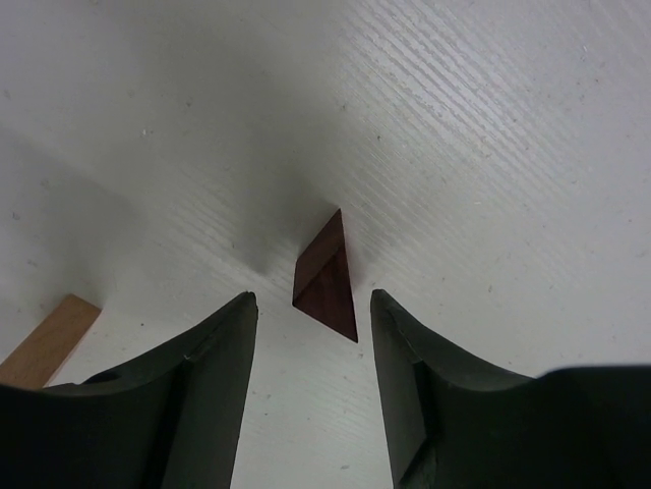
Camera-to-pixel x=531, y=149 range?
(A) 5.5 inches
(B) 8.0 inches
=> (A) 5.5 inches
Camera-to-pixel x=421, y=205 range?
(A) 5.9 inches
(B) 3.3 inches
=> (A) 5.9 inches
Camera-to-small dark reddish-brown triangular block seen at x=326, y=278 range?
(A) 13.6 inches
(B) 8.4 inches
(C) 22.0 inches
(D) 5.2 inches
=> (D) 5.2 inches
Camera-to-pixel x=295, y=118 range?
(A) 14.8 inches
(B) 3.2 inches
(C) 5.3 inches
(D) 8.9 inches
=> (C) 5.3 inches
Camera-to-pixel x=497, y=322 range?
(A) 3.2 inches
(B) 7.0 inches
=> (B) 7.0 inches
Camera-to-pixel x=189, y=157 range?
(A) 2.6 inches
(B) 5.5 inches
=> (B) 5.5 inches
